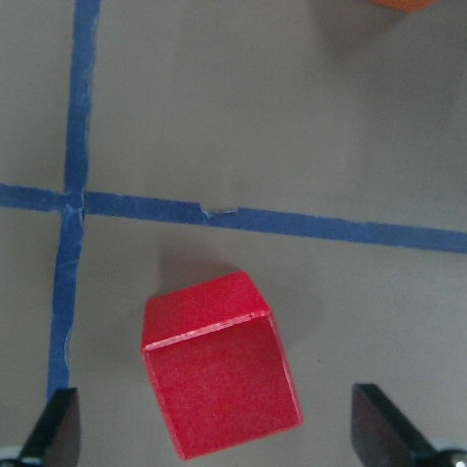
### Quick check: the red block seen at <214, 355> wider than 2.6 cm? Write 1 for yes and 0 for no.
1

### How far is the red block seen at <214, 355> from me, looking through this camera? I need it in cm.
about 15.9 cm

